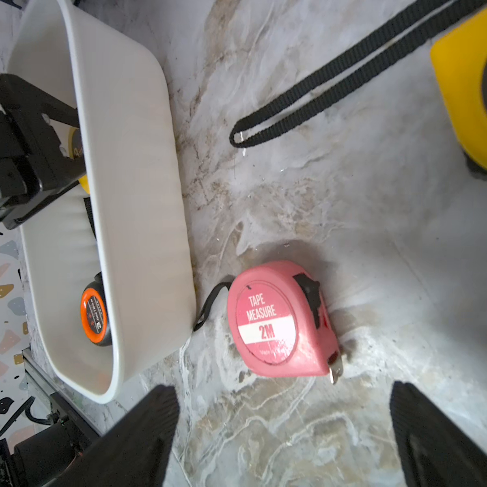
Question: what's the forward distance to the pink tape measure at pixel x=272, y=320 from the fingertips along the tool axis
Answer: Approx. 4.8cm

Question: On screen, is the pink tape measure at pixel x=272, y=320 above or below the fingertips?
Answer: Above

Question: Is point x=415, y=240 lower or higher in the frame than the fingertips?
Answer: Higher

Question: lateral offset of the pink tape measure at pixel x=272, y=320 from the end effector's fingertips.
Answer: Left: 0.8cm

